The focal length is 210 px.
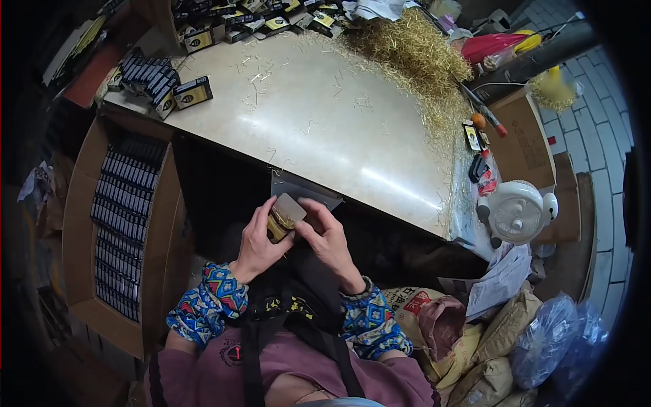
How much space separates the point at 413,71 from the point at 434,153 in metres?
0.260

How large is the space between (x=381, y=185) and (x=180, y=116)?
17.54 inches

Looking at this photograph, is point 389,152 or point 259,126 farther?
point 389,152

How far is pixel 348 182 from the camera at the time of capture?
1.342ft

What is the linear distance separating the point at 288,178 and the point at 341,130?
149mm

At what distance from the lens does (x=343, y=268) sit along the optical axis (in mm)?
335

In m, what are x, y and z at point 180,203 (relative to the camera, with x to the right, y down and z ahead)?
(-0.390, 0.011, 0.482)

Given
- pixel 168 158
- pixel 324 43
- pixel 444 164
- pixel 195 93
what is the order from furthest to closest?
1. pixel 444 164
2. pixel 324 43
3. pixel 168 158
4. pixel 195 93

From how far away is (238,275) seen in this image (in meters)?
0.331

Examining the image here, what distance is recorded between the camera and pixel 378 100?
0.460m

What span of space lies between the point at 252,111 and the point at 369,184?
27.9cm

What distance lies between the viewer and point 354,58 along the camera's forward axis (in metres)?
0.456

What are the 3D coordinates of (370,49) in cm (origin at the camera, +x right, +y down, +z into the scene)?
(13.7, -42.1, 46.1)

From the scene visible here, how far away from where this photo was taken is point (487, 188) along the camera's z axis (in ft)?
1.753

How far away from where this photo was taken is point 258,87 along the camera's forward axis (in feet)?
1.235

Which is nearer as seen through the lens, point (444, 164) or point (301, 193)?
point (301, 193)

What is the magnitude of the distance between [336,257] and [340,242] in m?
0.024

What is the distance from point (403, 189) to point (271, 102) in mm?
341

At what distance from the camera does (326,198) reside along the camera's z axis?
1.370 ft

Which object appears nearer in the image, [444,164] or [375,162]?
[375,162]

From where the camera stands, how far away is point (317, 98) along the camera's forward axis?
1.356ft

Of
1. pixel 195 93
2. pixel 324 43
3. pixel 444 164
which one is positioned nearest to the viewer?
pixel 195 93

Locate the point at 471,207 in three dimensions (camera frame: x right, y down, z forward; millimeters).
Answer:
(464, 24, 524)
